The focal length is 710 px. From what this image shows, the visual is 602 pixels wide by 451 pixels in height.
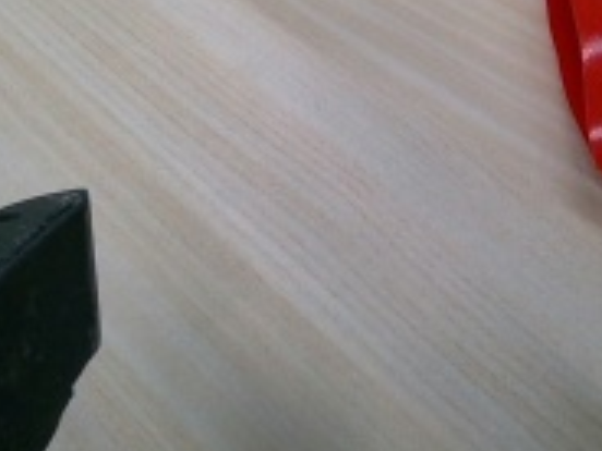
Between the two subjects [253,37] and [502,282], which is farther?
[253,37]

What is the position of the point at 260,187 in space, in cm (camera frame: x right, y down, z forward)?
(-0.8, -0.8, 14.4)

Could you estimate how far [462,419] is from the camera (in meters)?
0.122

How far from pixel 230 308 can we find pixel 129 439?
0.090 feet

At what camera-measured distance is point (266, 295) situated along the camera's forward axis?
0.439 feet

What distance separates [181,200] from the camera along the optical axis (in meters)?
0.144

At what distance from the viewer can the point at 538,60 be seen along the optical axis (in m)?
0.154

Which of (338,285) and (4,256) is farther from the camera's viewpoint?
(338,285)

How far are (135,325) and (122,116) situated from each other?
47mm

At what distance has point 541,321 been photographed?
12.8 cm

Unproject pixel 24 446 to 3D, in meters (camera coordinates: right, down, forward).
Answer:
(-0.027, 0.022, 0.075)

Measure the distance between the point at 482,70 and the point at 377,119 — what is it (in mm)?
27

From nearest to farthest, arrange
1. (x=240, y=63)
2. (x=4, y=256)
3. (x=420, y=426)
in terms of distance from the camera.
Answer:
(x=4, y=256) → (x=420, y=426) → (x=240, y=63)

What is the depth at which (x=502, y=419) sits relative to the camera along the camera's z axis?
0.121 m

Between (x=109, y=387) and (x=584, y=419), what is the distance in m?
0.081

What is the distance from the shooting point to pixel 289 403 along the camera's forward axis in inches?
4.93

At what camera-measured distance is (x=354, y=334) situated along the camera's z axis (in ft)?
0.425

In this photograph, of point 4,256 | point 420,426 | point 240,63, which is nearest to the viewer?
point 4,256

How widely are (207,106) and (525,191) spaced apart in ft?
0.226

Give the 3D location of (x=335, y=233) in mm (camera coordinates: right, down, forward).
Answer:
(7, 1, 138)

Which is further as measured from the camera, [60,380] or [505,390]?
[505,390]

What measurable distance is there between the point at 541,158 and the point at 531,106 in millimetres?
13

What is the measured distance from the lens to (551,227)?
13.6cm
